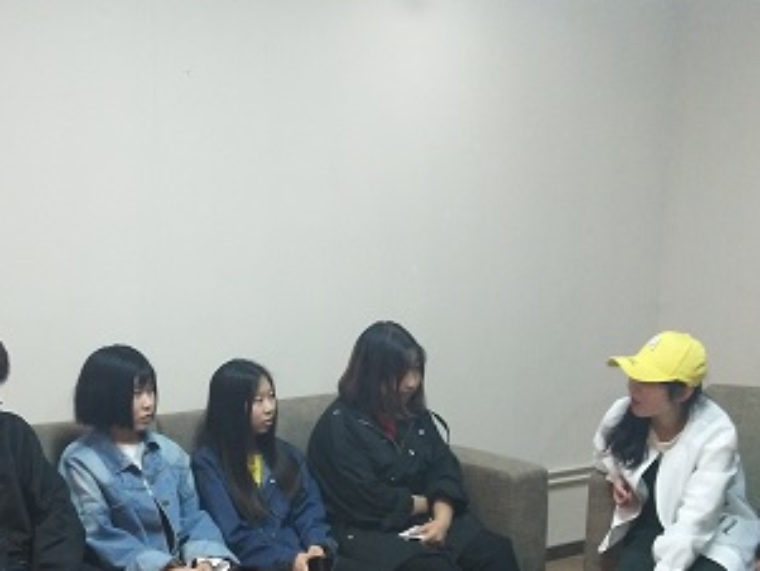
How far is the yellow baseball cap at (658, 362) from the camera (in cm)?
325.5
